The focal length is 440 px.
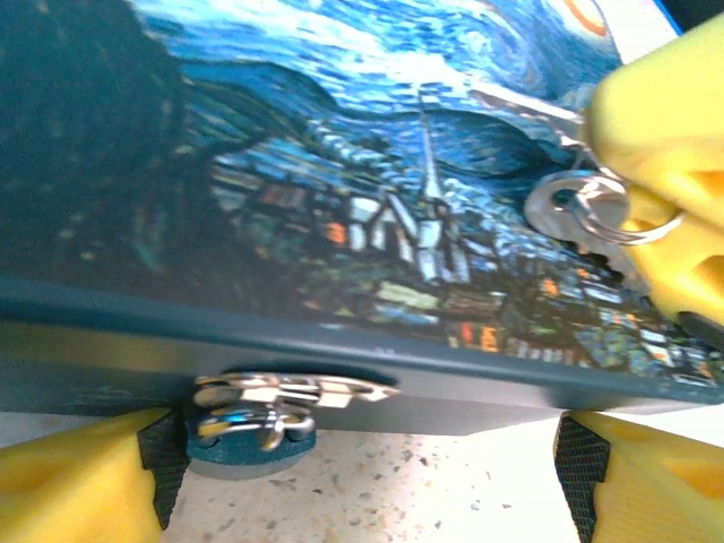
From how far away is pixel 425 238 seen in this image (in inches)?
2.37

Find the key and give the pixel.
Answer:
(553, 205)

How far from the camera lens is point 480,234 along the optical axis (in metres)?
0.065

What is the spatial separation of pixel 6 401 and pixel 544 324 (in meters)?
0.094

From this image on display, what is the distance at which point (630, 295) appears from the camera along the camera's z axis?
7.7cm

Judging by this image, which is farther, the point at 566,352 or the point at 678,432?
the point at 678,432

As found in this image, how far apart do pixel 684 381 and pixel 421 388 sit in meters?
0.050

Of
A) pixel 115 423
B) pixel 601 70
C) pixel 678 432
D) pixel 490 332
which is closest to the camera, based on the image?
pixel 490 332

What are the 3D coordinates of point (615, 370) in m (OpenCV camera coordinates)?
(0.040, 0.016, 0.068)

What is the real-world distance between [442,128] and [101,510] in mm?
79

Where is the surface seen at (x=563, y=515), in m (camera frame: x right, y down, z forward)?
(0.066, 0.080, 0.143)

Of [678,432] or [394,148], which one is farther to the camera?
[678,432]

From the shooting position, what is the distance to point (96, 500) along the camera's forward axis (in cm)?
6.5

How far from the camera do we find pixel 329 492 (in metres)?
0.112

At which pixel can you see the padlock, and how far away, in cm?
(251, 448), 8.1 cm

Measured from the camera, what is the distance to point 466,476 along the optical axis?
5.21 inches

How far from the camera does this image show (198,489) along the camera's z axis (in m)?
0.099

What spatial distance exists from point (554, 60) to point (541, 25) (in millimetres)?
10

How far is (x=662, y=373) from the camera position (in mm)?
73
